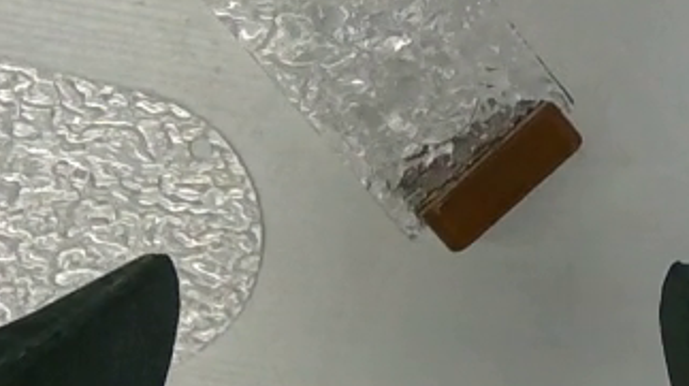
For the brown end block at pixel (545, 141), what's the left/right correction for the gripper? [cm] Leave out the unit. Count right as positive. 4.1
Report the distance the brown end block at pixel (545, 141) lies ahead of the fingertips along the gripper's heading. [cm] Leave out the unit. 10.9
